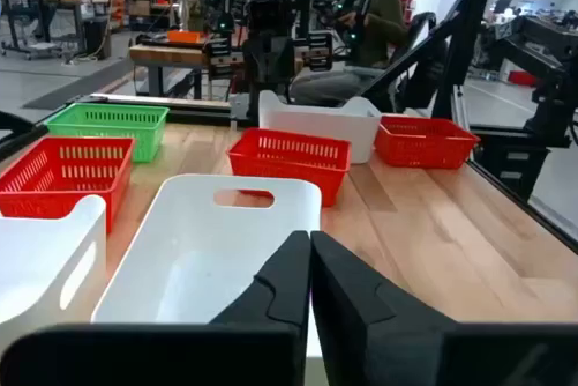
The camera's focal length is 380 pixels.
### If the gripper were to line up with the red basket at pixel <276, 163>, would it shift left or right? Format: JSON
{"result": "left"}

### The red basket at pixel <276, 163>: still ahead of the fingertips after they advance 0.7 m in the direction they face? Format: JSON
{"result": false}

